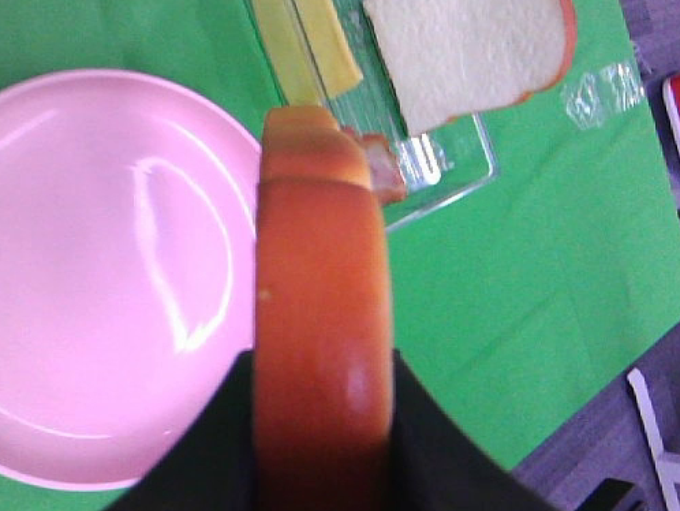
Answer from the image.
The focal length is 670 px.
Check: the plate at (55, 278) nearer than 210 mm to camera?
Answer: Nope
How far back from the lens is point (367, 111)?
Answer: I'd say 480 mm.
What's the front-to-back distance from point (75, 358) to point (444, 4), relative to the camera?
Answer: Point (444, 4) is 109 mm farther back.
Which is farther from the spot the photo was taken from, point (167, 63) or point (514, 239)?
Answer: point (514, 239)
Let me know the depth of point (144, 391).
Answer: Point (144, 391) sits about 357 mm away.
Judging from the image, how far is point (527, 324) from the plate at (55, 278)?
Answer: It's about 384 mm.
How far is point (527, 324) from me, looking through this camera?
Answer: About 571 mm.
